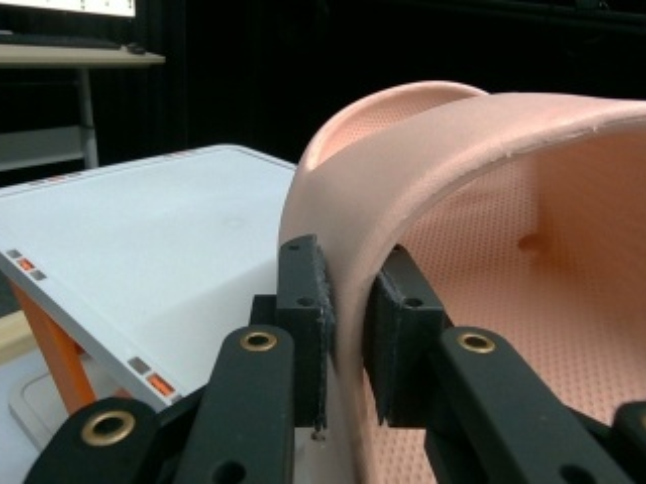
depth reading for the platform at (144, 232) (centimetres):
25.5
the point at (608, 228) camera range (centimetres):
16.0
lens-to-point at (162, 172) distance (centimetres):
34.1
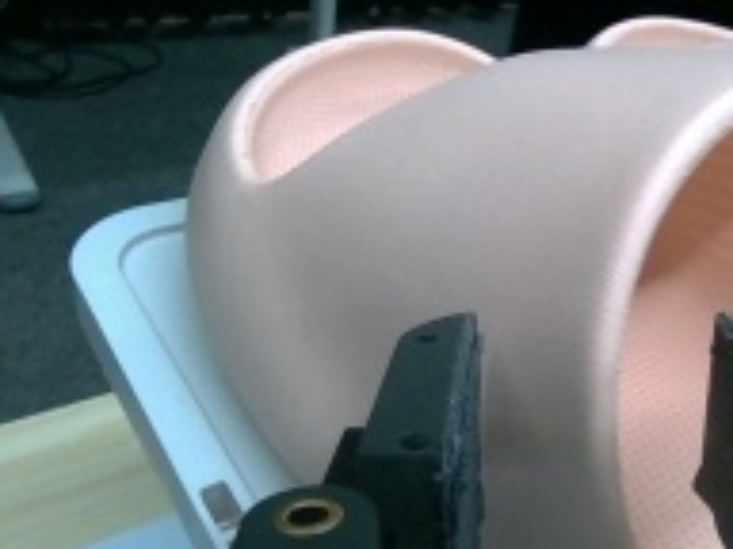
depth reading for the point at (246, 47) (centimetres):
224.9
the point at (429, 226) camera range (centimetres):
12.3
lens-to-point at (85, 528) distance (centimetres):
35.7
